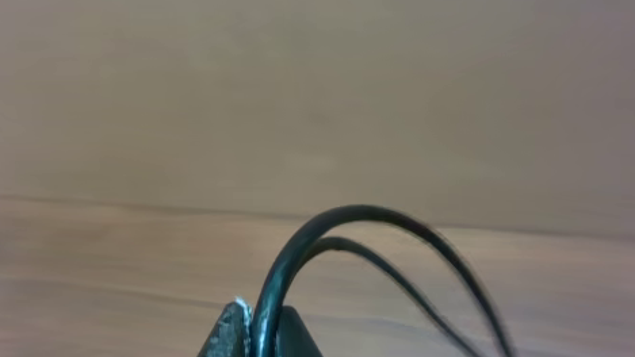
the point at 274,41 depth: 49.9 cm
the point at 140,257 depth: 66.9 cm
the point at 512,176 depth: 56.3 cm
the point at 446,231 depth: 63.4 cm
the point at 368,11 depth: 45.7 cm
the point at 532,42 depth: 44.9 cm
